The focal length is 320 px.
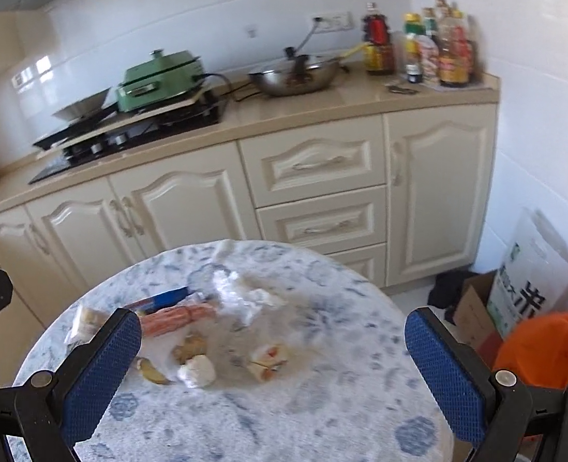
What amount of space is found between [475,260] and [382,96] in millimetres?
786

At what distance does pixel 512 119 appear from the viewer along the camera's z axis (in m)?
0.734

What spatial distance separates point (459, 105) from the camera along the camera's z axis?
78.0cm

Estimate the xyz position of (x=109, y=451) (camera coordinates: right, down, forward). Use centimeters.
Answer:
(-18.3, 24.1, 24.5)

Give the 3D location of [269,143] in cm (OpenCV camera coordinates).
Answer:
(-3.6, -22.8, 81.7)

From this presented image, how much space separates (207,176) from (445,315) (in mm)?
983

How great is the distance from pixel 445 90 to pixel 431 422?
87.4cm

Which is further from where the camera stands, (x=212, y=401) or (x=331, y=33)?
(x=331, y=33)

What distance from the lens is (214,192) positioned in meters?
0.886

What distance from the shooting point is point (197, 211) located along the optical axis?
0.920 m

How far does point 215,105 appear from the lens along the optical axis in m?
1.013

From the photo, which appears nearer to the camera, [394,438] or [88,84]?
[394,438]

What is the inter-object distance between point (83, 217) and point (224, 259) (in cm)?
70.3

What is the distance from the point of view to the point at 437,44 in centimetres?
77.2

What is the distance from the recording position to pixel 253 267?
45.9cm

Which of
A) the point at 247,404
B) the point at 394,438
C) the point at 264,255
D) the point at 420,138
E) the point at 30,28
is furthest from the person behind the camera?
the point at 30,28

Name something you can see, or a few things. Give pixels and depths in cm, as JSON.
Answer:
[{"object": "orange-striped wrapper", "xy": [179, 318], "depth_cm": 33.6}, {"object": "peel", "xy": [153, 374], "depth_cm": 31.6}, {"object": "cardboard box", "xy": [477, 310], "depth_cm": 88.0}, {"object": "blue packet", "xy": [162, 299], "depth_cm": 41.6}, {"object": "small food scrap", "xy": [268, 357], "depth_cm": 31.4}, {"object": "paper ball", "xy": [197, 371], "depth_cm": 30.3}]

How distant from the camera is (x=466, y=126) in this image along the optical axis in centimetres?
81.8
